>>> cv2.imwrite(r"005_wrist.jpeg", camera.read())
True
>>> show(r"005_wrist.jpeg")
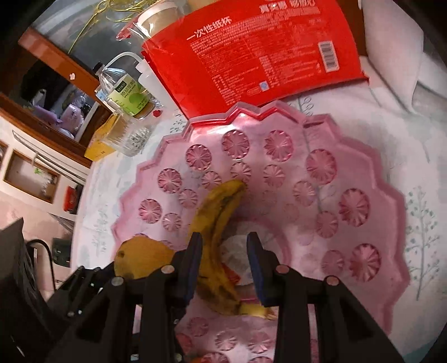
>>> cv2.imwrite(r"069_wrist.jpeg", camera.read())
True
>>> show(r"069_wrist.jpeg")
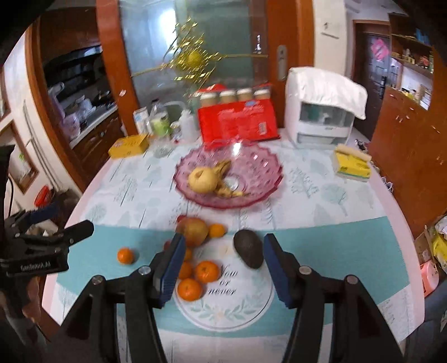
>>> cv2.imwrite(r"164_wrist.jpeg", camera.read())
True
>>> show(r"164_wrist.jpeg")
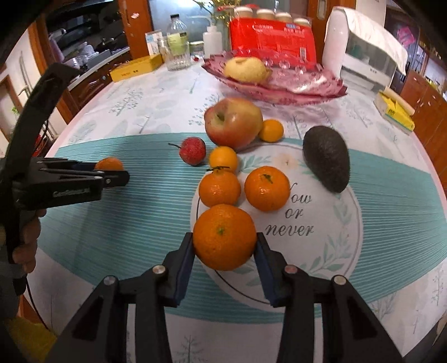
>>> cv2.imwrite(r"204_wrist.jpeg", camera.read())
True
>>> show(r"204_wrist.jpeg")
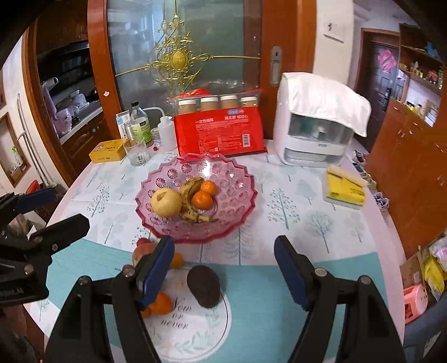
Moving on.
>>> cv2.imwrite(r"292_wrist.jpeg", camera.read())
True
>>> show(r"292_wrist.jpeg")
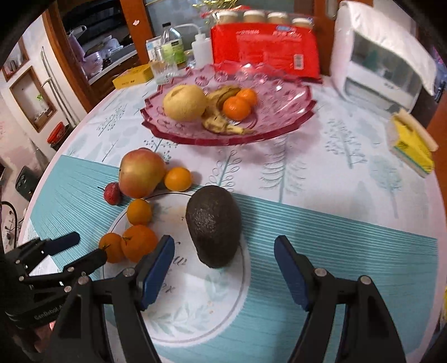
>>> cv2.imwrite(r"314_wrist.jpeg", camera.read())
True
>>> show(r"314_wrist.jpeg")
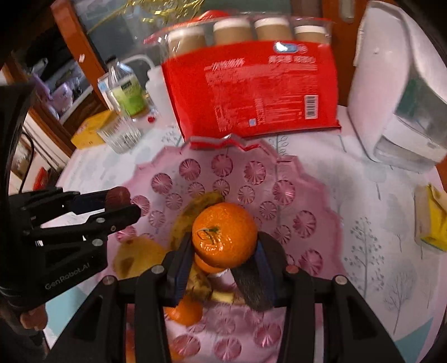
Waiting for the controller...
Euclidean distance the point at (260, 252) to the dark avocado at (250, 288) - 6.2cm.
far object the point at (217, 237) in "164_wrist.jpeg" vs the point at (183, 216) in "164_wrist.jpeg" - The point at (183, 216) in "164_wrist.jpeg".
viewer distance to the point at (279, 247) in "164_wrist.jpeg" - 15.3cm.
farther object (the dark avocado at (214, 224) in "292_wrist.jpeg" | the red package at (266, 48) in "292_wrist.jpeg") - The red package.
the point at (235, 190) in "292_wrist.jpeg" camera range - 21.8cm.
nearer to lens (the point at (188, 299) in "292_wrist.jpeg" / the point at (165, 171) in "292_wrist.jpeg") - The point at (188, 299) in "292_wrist.jpeg".
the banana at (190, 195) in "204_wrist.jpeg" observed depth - 42.2cm.
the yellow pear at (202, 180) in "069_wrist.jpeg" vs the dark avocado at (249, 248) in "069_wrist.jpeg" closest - The dark avocado.
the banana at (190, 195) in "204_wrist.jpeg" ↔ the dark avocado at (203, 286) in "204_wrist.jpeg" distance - 23.2cm.
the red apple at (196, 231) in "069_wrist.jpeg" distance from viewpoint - 31.8cm.
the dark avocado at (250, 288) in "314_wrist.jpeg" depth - 13.5cm.
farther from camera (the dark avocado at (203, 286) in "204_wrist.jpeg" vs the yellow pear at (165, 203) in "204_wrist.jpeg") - The yellow pear.
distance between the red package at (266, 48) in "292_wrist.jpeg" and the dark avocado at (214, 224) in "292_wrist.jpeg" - 42.2cm.
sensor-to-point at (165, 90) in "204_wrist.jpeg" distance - 57.8cm.
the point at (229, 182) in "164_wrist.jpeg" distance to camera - 15.4cm.
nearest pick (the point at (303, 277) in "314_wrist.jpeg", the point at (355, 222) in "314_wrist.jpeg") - The point at (303, 277) in "314_wrist.jpeg".
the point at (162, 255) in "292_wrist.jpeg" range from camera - 9.1cm.
